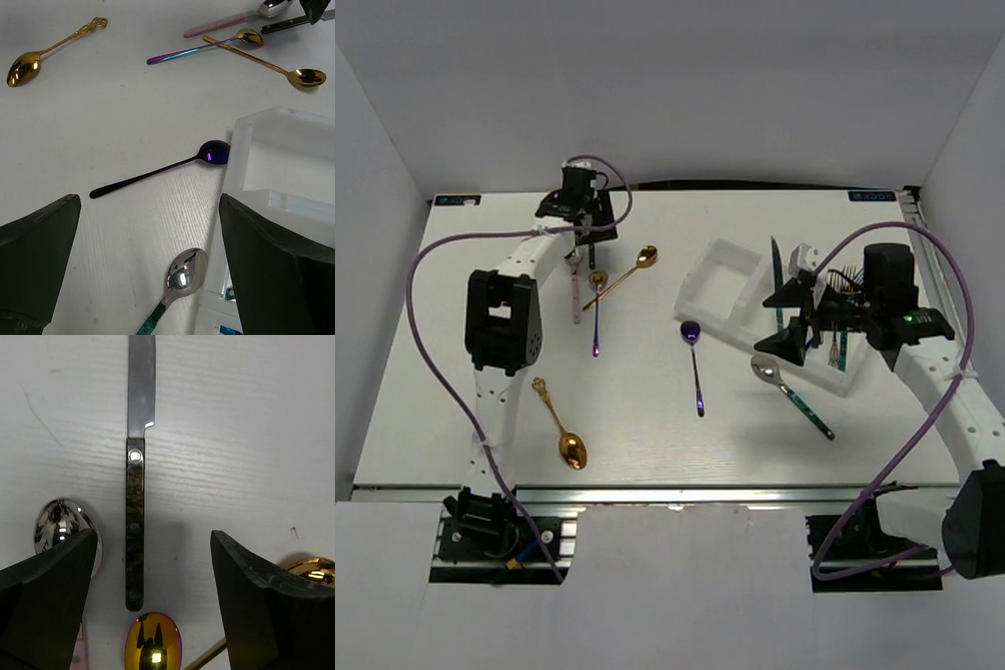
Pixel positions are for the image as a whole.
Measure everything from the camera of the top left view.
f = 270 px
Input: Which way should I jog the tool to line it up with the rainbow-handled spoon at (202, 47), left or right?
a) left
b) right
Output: b) right
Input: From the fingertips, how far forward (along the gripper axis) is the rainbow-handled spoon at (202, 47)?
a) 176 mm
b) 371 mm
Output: b) 371 mm
